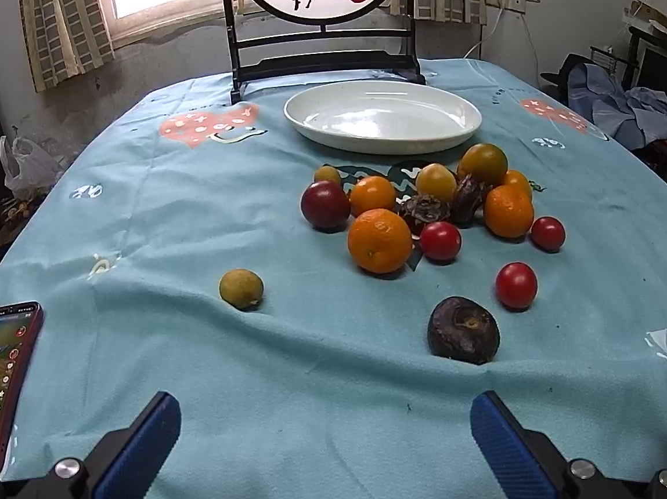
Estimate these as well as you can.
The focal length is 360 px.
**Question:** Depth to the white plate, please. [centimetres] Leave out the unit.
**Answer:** 45.7

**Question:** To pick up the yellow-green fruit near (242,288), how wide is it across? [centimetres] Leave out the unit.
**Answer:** 2.9

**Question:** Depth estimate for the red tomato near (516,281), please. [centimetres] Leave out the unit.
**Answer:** 21.0

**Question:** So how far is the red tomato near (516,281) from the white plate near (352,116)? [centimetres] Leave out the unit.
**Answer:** 35.4

